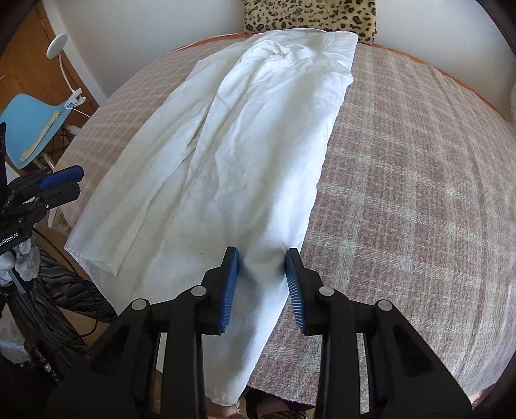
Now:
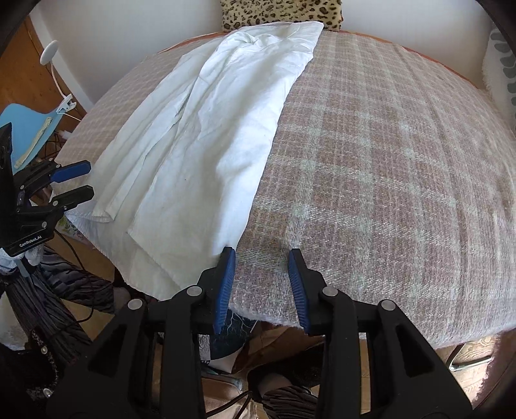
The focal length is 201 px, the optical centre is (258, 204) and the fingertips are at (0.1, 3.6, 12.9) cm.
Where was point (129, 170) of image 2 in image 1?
[130, 215]
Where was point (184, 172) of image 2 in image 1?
[198, 247]
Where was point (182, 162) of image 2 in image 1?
[195, 230]
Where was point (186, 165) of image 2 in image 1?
[201, 236]
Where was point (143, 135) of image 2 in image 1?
[147, 169]
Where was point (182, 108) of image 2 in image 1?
[194, 137]
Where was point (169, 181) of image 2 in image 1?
[181, 252]
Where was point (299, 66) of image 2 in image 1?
[340, 95]
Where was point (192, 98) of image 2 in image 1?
[207, 126]
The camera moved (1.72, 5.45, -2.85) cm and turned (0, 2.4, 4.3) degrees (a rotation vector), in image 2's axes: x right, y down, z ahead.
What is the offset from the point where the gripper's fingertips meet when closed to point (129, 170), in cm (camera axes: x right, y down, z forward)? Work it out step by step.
Same point in image 1: (130, 215)
Lens distortion: too large to triangulate
Depth ≈ 16.2 cm
Right of the camera ≈ -12.5 cm
Down from the camera ≈ -3.3 cm
From the fingertips = (right, down, depth) − fingertips = (-12.5, -3.3, 16.2) − (0.1, 3.6, 12.9) = (-12.6, -6.9, 3.3) cm
Is that point where the fingertips would close? no
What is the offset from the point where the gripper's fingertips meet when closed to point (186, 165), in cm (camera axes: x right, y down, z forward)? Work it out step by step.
Same point in image 1: (201, 236)
Lens distortion: small
Corrected for the turn = (201, 236) rotated by (0, -2.4, -4.3) degrees = (194, 241)
Shift in y = 241 − 165 = 76 px
Pixels from centre = 241 − 204 = 37 px
Depth = (focal length × move down − pixels from centre × move ahead) / shift = (201 × 5.45 − 37 × (-2.85)) / 76 = (1095.45 − (-105.45)) / 76 = 1200.9 / 76 = 15.8 cm
Right of the camera ≈ -6.1 cm
Down from the camera ≈ -3.2 cm
From the fingertips = (right, down, depth) − fingertips = (-6.1, -3.2, 15.8) − (0.1, 3.6, 12.9) = (-6.2, -6.8, 2.9) cm
Is that point where the fingertips would close? no
